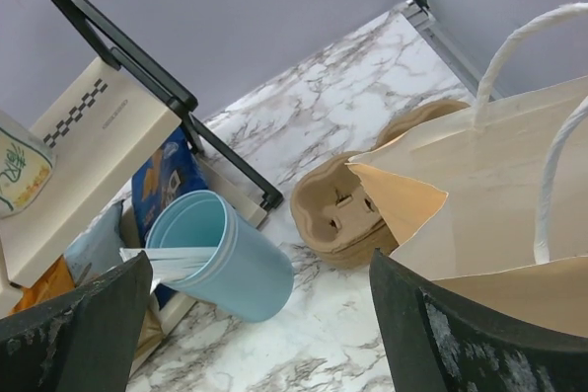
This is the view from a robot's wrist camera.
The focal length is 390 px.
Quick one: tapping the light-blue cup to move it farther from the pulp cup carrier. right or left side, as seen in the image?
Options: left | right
right
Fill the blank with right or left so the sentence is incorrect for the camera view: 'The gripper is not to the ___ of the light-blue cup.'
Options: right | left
right
